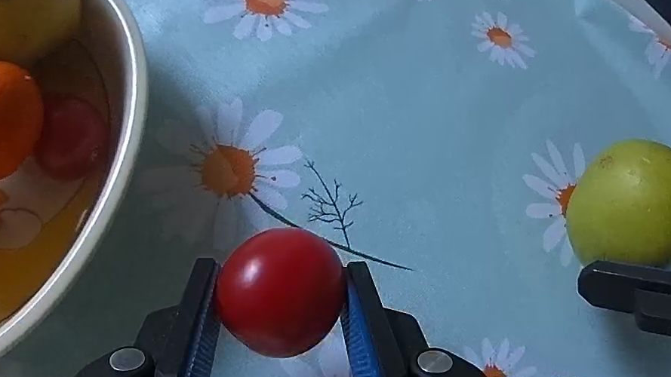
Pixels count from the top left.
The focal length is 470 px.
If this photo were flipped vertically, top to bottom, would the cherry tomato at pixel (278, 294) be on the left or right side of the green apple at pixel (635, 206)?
left

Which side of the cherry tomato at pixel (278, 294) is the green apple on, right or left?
right

